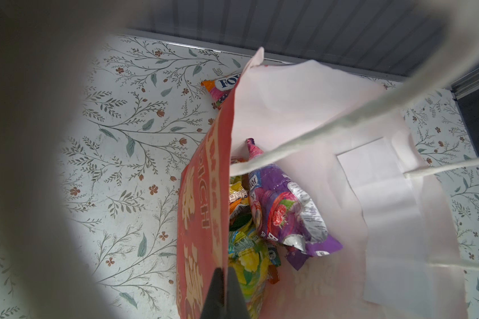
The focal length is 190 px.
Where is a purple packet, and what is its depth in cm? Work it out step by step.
Location: (288, 220)
Opposite edges: (260, 234), (312, 200)
Span in pixels = √((312 - 260)² + (234 - 200)²) = 62 px
True span ≈ 6.3 cm
Depth = focal length · true span / span in pixels = 190 · 6.3 / 62 = 19.3 cm
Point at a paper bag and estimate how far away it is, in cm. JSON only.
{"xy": [367, 292], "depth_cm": 19.0}
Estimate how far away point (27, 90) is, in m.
0.360
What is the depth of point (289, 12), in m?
0.427
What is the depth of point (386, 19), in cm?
43.4
